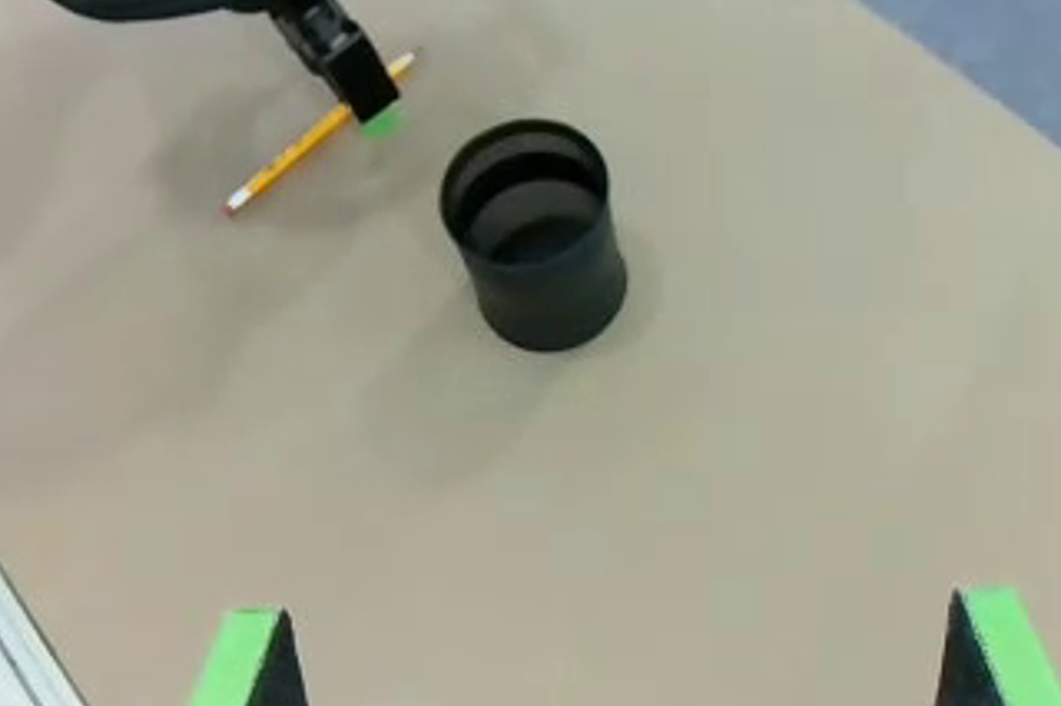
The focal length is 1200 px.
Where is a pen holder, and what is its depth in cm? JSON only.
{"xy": [525, 190], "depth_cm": 61.3}
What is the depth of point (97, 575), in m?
0.61
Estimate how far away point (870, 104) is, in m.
0.69
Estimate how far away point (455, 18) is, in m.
0.75
